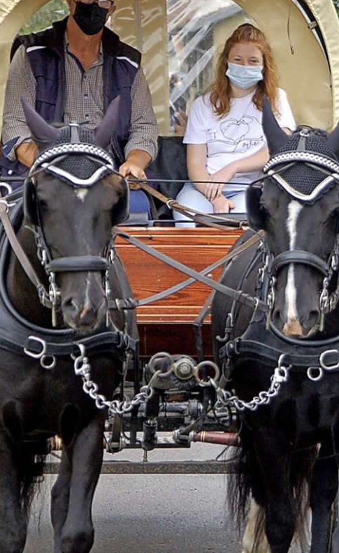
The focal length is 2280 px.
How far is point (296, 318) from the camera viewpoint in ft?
22.4

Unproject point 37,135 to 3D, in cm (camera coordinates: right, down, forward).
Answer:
(-44, -47, 756)

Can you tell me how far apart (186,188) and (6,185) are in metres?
2.42

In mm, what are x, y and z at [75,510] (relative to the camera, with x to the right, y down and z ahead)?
(-329, 822, 8009)

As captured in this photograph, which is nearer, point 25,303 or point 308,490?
point 25,303

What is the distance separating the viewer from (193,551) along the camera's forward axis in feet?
36.0

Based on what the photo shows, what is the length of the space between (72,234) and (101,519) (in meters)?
5.36

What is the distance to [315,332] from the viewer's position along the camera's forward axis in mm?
7865

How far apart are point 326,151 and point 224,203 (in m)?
3.27

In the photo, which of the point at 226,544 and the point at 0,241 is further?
the point at 226,544

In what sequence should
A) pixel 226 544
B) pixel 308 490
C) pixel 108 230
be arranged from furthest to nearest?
pixel 226 544, pixel 308 490, pixel 108 230

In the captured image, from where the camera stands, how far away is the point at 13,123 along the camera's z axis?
10.4 m

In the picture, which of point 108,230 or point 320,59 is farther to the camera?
point 320,59

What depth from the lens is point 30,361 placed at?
7.90 meters

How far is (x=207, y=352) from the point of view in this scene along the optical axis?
9.89 metres

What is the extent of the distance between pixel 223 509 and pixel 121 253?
3261 mm

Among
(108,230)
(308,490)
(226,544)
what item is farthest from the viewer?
(226,544)

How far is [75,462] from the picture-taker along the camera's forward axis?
26.6 feet

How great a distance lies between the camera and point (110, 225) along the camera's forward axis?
7.22m

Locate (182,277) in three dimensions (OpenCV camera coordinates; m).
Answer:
(0.05, 0.00, 9.73)

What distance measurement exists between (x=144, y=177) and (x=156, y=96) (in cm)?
275

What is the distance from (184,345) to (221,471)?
70cm

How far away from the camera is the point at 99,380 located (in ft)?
26.7
